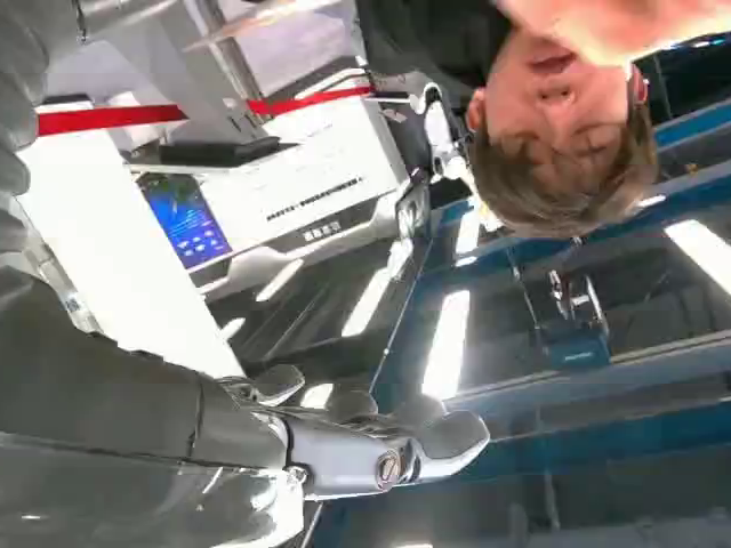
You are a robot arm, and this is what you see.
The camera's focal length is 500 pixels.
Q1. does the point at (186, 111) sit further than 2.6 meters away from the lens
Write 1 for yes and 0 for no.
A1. 0

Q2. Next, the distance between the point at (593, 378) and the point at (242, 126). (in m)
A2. Measured in 3D, the distance from the point at (593, 378) to the point at (242, 126) is 1.88 meters.

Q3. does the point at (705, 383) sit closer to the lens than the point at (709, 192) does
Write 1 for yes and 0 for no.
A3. 1

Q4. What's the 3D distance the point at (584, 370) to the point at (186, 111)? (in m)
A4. As the crow flies, the point at (584, 370) to the point at (186, 111) is 1.97 meters.

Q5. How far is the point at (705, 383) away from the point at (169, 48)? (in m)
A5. From the point at (705, 383) to the point at (169, 48) it is 2.50 meters.

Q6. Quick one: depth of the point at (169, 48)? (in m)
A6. The estimated depth of the point at (169, 48) from the camera is 1.25 meters.

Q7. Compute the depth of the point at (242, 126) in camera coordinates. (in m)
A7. The camera is separated from the point at (242, 126) by 1.36 meters.

